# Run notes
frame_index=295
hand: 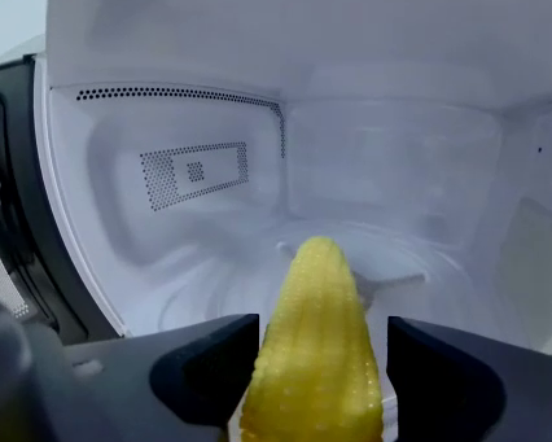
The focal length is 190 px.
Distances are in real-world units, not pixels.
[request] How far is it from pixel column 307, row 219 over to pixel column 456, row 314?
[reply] 22.0 cm
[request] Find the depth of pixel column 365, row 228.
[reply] 23.9 cm
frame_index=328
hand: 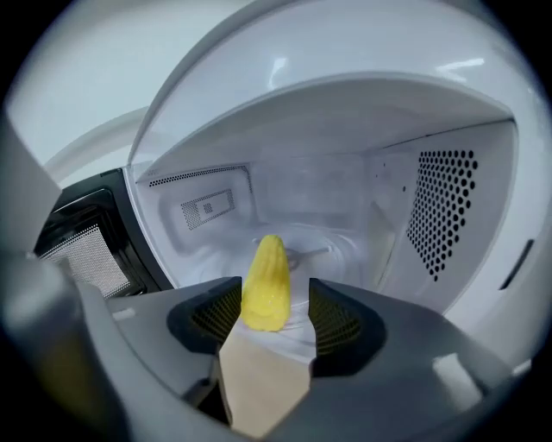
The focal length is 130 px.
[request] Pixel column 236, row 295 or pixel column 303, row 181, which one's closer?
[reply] pixel column 236, row 295
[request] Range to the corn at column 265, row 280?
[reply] 11.8 cm
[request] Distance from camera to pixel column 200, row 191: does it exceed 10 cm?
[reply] yes
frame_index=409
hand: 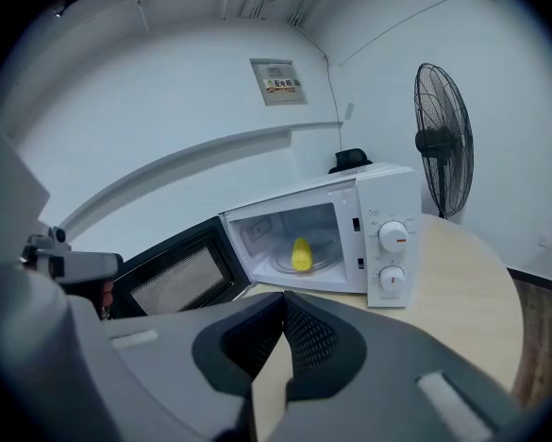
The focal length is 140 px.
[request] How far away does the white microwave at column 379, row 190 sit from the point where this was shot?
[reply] 15.1 cm
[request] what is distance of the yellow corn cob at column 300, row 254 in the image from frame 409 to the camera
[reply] 33.4 cm
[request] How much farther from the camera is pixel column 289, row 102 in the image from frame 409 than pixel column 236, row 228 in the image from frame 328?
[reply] 72.9 cm
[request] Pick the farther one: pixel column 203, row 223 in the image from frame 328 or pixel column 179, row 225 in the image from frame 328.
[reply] pixel column 203, row 223 in the image from frame 328
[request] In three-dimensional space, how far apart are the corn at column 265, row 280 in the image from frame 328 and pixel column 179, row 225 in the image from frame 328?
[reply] 19.2 cm
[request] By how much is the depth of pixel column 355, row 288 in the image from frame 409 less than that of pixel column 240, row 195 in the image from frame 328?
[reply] 9.7 cm
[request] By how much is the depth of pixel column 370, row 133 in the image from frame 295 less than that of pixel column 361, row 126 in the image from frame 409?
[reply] 92.0 cm
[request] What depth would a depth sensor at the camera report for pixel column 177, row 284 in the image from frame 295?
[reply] 18.5 cm
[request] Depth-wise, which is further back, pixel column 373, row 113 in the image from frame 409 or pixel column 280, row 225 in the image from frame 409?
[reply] pixel column 373, row 113 in the image from frame 409
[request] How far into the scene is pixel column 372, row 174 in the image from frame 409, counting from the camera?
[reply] 16.3 cm
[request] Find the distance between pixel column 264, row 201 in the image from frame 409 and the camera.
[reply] 29.1 cm
